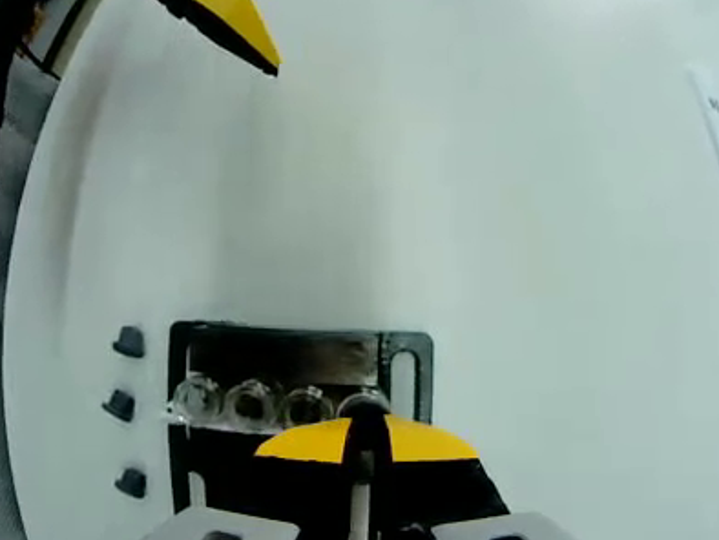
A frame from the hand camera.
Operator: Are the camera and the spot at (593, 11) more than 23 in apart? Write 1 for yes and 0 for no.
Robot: 0
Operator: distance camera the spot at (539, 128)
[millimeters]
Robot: About 221 mm.
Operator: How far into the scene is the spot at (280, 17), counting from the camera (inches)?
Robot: Estimated at 9.2 in.
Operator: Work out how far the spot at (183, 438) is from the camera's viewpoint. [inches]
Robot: Roughly 7.1 in from the viewpoint.
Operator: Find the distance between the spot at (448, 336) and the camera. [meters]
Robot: Its depth is about 0.198 m.
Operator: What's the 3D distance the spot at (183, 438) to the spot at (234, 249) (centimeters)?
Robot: Around 11.0 cm, point to point.
